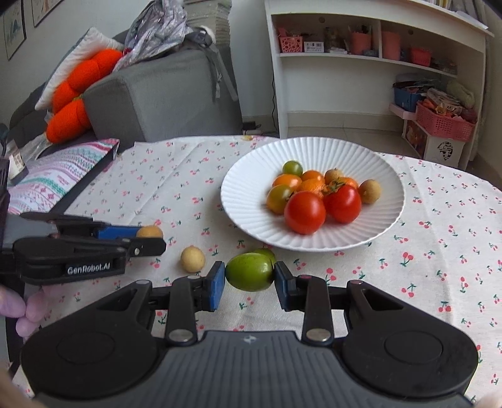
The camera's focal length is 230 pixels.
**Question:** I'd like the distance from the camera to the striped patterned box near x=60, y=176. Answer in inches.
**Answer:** It's 15 in away.

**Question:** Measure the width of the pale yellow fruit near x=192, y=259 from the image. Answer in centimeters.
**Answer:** About 3 cm across.

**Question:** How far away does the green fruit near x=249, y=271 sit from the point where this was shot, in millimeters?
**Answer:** Depth: 133 mm.

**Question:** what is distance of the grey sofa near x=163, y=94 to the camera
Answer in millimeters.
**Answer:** 532 mm, roughly.

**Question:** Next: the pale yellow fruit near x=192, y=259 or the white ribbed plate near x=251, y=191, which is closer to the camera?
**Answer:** That's the pale yellow fruit.

